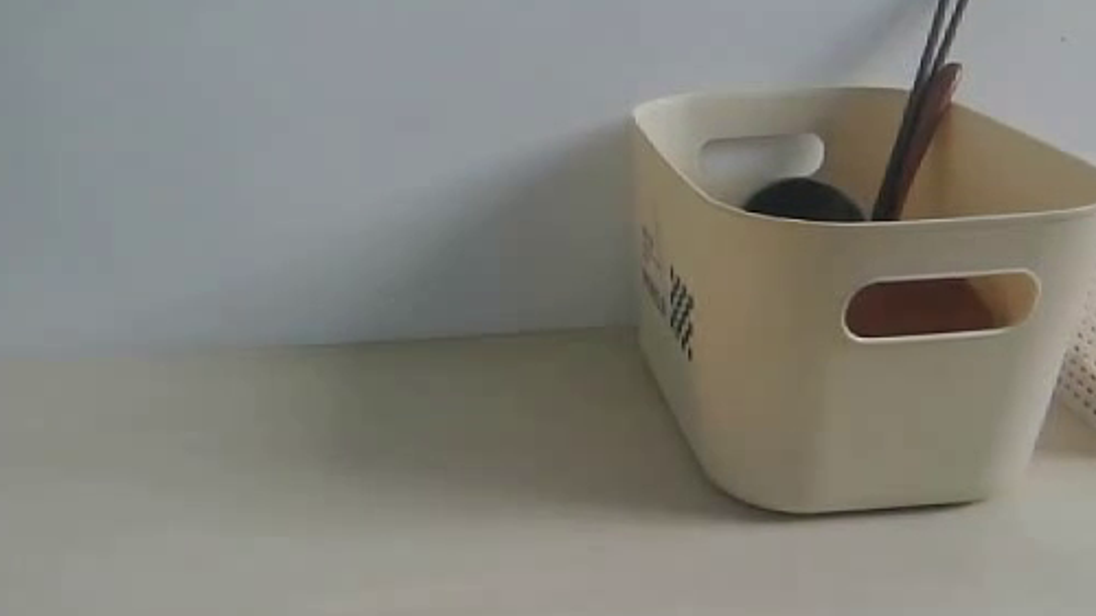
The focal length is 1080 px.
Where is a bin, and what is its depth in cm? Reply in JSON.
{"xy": [853, 417], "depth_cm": 46.5}
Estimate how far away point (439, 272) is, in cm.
67.4
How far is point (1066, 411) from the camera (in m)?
0.58
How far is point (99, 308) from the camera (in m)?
0.67
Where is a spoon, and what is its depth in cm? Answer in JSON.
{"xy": [921, 130], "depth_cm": 59.1}
